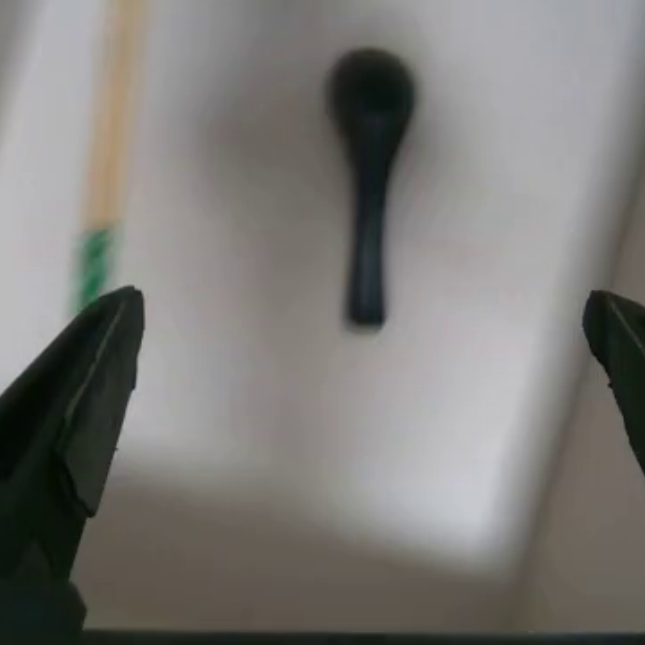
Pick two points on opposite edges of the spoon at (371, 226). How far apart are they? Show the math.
Real span ≈ 14.0 cm
Edges: (371, 49), (371, 326)
Apparent span = 326 − 49 = 277 px
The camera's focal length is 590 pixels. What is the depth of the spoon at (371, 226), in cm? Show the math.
Distance from the camera = focal length × real span ÷ apparent span = 590 × 14.0 ÷ 277 = 29.8 cm
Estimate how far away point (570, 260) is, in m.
0.31
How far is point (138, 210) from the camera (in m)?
0.30
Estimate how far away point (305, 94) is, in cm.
29.8
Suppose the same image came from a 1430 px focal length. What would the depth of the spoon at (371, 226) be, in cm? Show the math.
Distance from the camera = focal length × real span ÷ apparent span = 1430 × 14.0 ÷ 277 = 72.3 cm
